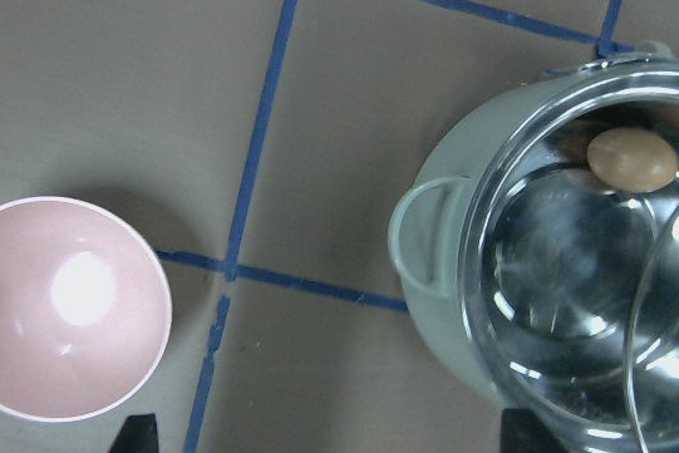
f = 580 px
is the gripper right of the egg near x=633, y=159 No
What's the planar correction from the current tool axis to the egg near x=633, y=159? It's 0.226 metres to the right and 0.074 metres up.
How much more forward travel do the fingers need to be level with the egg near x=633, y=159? Roughly 0.240 metres ahead of the tips.
